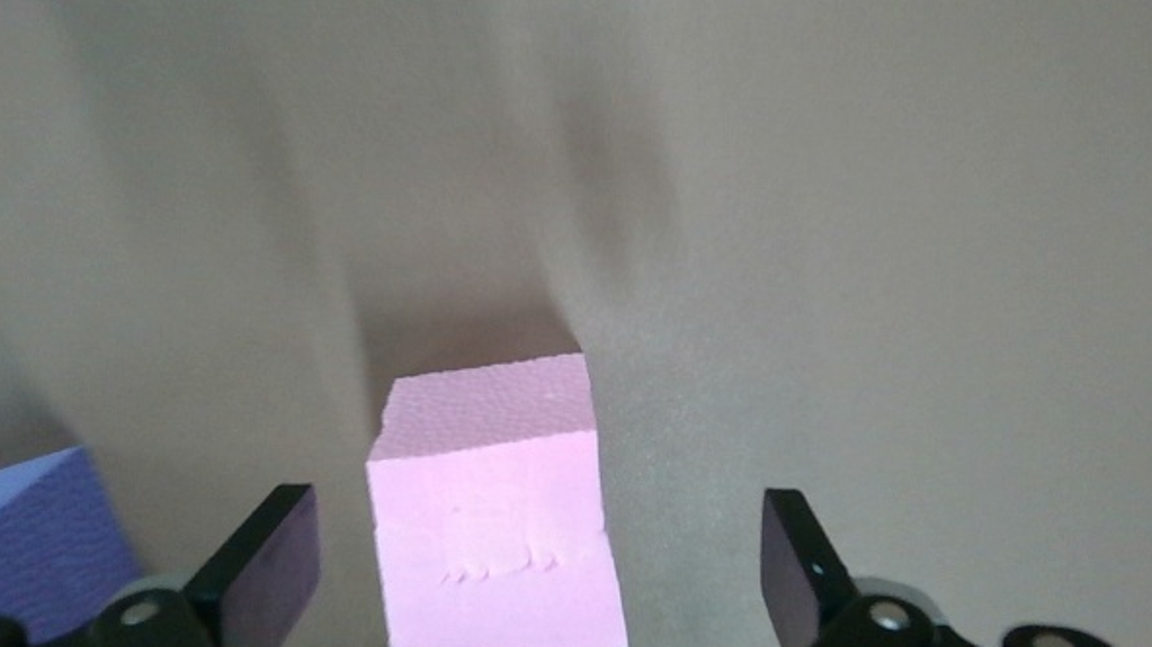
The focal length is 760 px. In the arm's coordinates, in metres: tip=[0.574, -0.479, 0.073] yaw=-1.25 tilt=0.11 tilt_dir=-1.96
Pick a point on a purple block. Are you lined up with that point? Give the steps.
Purple block: pixel (45, 558)
Going straight down, the gripper lands at: (539, 519)
Offset right in the picture ≈ -0.137 m
Offset up in the picture ≈ -0.028 m
Picture right, in the arm's axes = (cos(yaw), sin(yaw)) = (cos(-1.25), sin(-1.25)) = (0.315, -0.949)
Picture up, in the arm's axes = (-sin(yaw), cos(yaw)) = (0.949, 0.315)
Move = offset right * picture right + offset up * picture up = -0.137 * (0.315, -0.949) + (-0.028) * (0.949, 0.315) = (-0.070, 0.121) m
New position = tip + move = (0.574, -0.479) + (-0.070, 0.121) = (0.504, -0.358) m
Distance to move = sqrt((-0.070)^2 + 0.121^2) = 0.140 m
Lined up (within 0.02 m)? 0.140 >= 0.02, so no
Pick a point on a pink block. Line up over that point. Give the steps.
Pink block: pixel (499, 583)
Going straight down, the gripper lands at: (539, 519)
Offset right in the picture ≈ -0.009 m
Offset up in the picture ≈ -0.015 m
Picture right, in the arm's axes = (cos(yaw), sin(yaw)) = (cos(-1.25), sin(-1.25)) = (0.315, -0.949)
Picture up, in the arm's axes = (-sin(yaw), cos(yaw)) = (0.949, 0.315)
Move = offset right * picture right + offset up * picture up = -0.009 * (0.315, -0.949) + (-0.015) * (0.949, 0.315) = (-0.017, 0.004) m
New position = tip + move = (0.574, -0.479) + (-0.017, 0.004) = (0.557, -0.475) m
Distance to move = sqrt((-0.017)^2 + 0.004^2) = 0.017 m
Lined up already (within 0.02 m)? 0.017 < 0.02, so yes
